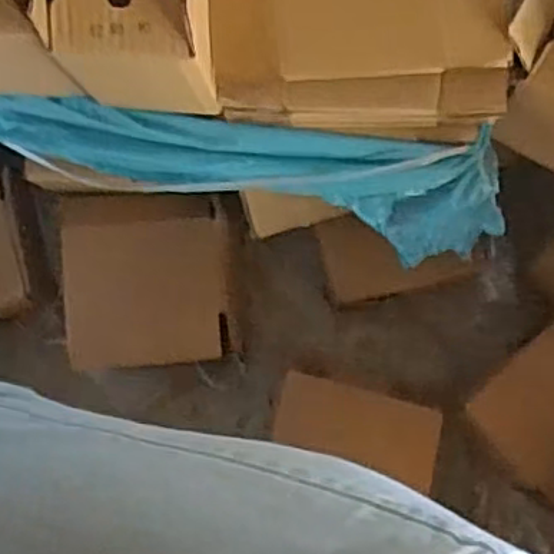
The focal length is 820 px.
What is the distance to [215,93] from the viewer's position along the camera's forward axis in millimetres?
590

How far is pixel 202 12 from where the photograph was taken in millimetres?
571

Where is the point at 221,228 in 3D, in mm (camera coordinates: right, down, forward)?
(-63, -56, 926)

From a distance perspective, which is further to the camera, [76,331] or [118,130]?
[76,331]

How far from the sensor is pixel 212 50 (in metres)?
0.574

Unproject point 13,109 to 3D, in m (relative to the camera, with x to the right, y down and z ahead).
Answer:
(-0.211, -0.135, 0.659)

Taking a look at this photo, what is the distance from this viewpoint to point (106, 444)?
0.481 meters

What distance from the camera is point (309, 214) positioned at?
861 millimetres

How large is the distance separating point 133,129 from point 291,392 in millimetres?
360

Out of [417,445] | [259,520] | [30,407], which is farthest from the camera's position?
[417,445]

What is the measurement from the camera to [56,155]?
693mm

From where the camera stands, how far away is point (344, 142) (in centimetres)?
62.9

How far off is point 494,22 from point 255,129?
0.636 feet

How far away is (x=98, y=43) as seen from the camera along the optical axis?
0.521 m

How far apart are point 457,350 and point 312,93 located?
0.497 m

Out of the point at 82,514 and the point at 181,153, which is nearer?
the point at 82,514

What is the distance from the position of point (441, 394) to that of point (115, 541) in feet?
2.062

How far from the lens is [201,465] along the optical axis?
459 millimetres

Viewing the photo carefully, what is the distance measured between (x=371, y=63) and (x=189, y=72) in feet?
0.416

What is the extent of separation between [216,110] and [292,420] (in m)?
0.376

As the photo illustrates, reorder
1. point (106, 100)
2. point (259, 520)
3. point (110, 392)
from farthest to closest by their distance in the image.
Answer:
point (110, 392) > point (106, 100) > point (259, 520)

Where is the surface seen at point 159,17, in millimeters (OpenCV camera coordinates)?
(-74, -163, 510)

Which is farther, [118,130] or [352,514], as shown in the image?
[118,130]
